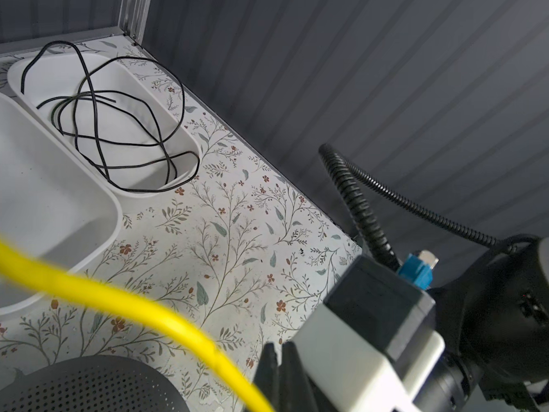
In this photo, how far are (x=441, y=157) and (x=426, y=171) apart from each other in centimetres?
3.9

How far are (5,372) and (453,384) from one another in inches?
14.87

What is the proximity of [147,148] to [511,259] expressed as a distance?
490 millimetres

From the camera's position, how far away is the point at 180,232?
434mm

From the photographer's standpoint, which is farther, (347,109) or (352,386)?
(347,109)

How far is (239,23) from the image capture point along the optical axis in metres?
0.55

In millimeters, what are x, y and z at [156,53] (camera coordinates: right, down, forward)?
(-286, -348, 668)

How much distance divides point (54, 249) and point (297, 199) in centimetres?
43.3

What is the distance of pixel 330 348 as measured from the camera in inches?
3.63

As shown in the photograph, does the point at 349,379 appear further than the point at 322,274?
No

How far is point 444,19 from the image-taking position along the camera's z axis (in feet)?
1.40

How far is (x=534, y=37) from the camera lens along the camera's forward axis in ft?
1.30

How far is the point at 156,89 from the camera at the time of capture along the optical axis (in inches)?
22.18

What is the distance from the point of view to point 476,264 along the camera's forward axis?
0.17m

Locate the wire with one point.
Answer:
[97, 290]

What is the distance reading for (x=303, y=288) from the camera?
509 millimetres

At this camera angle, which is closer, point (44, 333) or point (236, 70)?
point (44, 333)

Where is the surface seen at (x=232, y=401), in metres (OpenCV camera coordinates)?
(-0.053, 0.231, 0.354)
